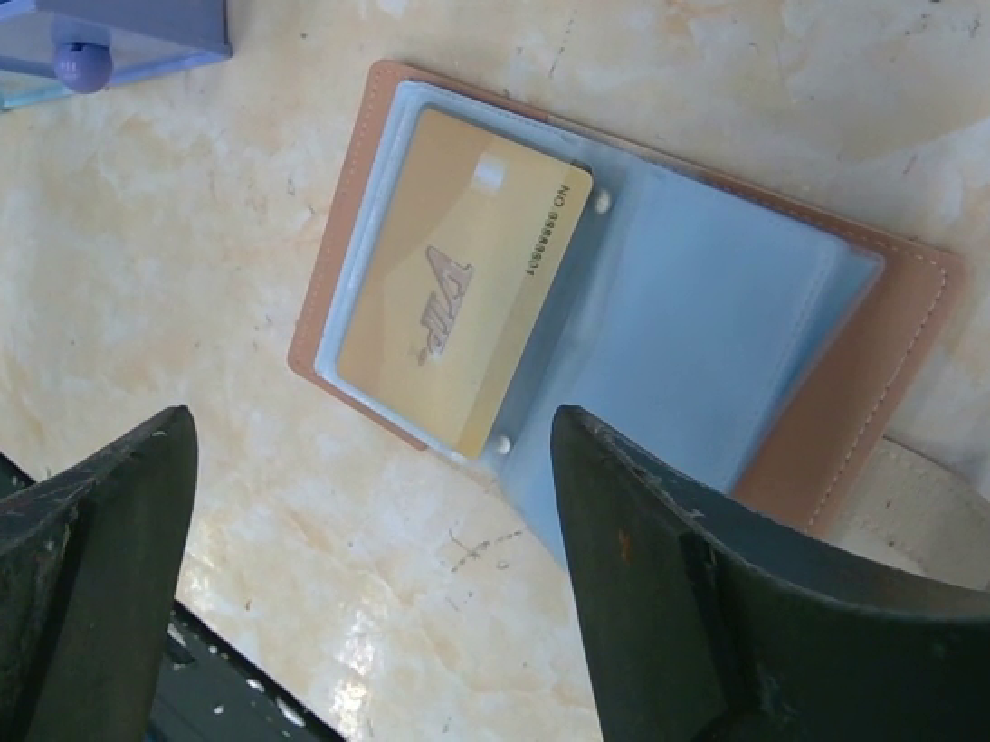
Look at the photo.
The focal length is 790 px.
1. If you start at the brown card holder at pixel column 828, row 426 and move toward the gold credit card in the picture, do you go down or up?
Up.
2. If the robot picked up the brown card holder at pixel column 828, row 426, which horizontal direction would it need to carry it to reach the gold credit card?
Left.
